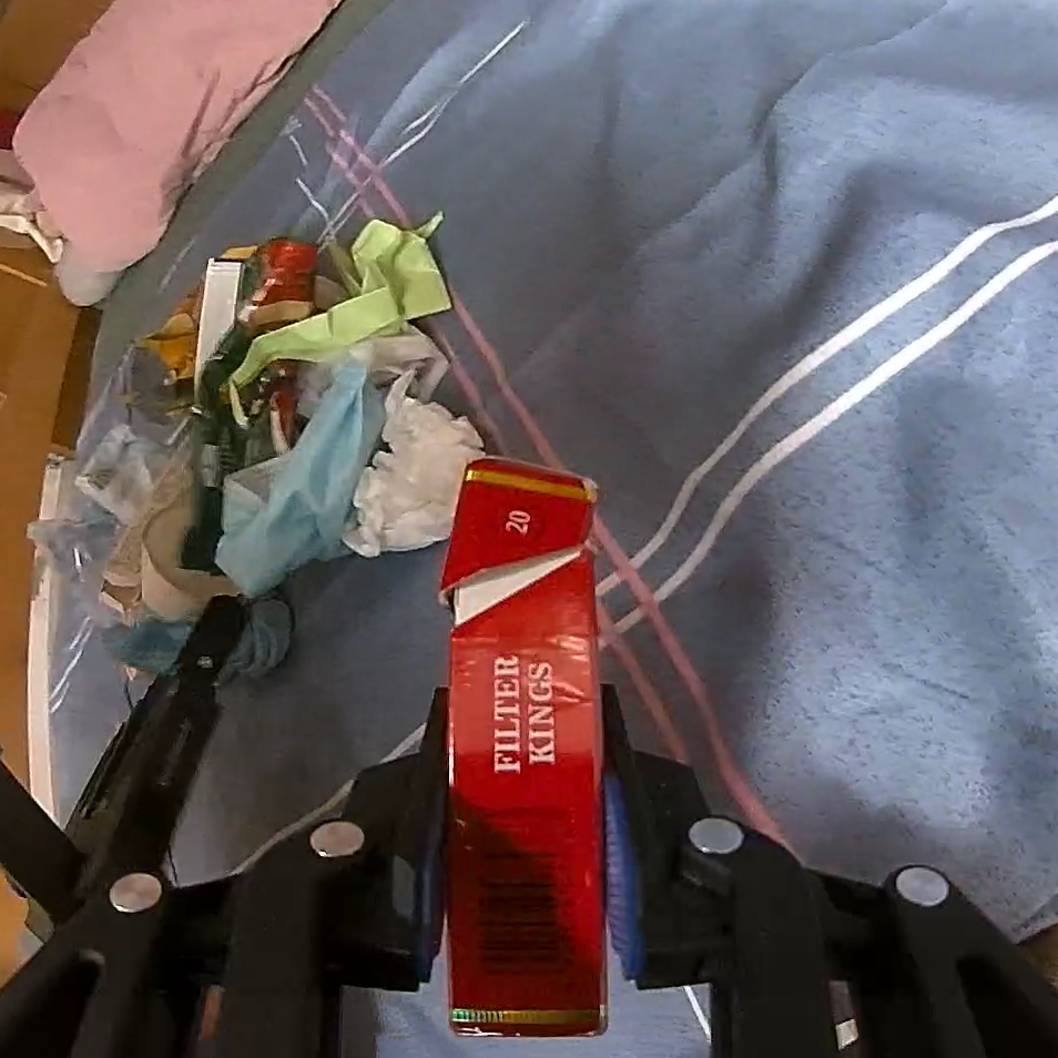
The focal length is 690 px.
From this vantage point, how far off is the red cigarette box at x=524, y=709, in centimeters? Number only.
10

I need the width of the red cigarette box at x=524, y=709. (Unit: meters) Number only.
0.02

